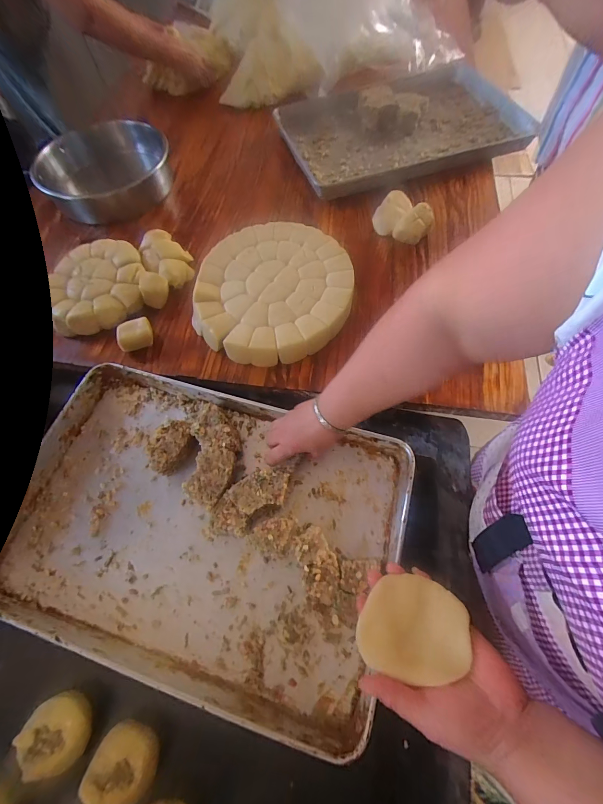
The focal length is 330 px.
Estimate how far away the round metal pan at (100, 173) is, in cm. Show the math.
Endpoints: (29, 173), (172, 173)
Physical span ≈ 37.0 cm
Span in the image = 172 − 29 = 143 px
Depth = focal length × physical span / span in the image = 330 × 37.0 / 143 = 85.4 cm
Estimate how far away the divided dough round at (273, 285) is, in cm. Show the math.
Endpoints: (192, 294), (354, 294)
Physical span ≈ 32.1 cm
Span in the image = 354 − 192 = 162 px
Depth = focal length × physical span / span in the image = 330 × 32.1 / 162 = 65.4 cm
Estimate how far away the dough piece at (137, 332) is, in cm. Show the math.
Endpoints: (116, 340), (152, 329)
Physical span ≈ 7.3 cm
Span in the image = √((152 − 116)² + (340 − 329)²) = 38 px
Depth = focal length × physical span / span in the image = 330 × 7.3 / 38 = 63.4 cm
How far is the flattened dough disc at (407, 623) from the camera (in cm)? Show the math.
Endpoints: (356, 630), (470, 630)
Physical span ≈ 11.3 cm
Span in the image = 470 − 356 = 114 px
Depth = focal length × physical span / span in the image = 330 × 11.3 / 114 = 32.7 cm
